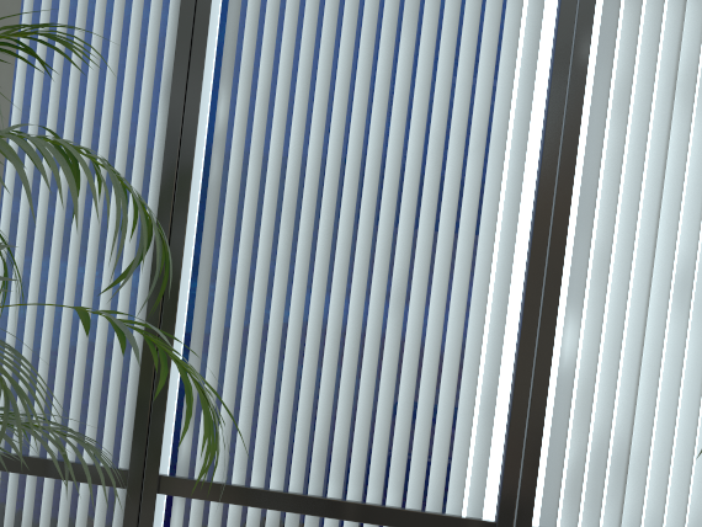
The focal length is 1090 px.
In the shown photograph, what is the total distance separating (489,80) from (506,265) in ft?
2.44

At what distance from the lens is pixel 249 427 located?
14.7ft

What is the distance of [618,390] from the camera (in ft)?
14.6

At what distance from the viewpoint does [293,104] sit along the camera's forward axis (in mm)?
4626

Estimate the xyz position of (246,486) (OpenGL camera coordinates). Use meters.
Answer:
(-0.43, -0.92, -4.40)

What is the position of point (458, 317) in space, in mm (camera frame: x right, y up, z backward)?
(433, -220, -4454)

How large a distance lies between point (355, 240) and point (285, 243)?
0.29 meters

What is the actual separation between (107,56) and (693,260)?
256 centimetres

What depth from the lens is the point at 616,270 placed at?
4.44 metres

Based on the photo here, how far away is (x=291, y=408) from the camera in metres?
4.47

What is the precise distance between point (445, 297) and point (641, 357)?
795 millimetres

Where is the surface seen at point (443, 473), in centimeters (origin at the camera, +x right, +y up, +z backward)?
(38, -85, -440)

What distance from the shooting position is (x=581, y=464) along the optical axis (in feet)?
14.3

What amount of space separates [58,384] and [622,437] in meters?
2.35

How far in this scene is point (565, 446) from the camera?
14.3 ft

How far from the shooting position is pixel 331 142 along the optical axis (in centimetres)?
457

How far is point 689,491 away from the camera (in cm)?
432

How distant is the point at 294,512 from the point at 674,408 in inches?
61.2
